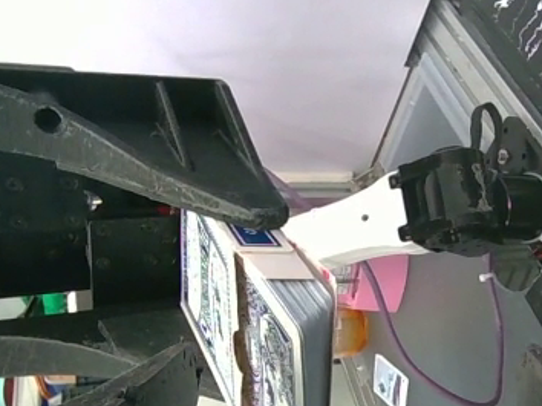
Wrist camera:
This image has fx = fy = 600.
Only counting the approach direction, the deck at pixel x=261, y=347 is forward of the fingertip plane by 10 millimeters.
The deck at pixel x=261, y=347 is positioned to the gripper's left.
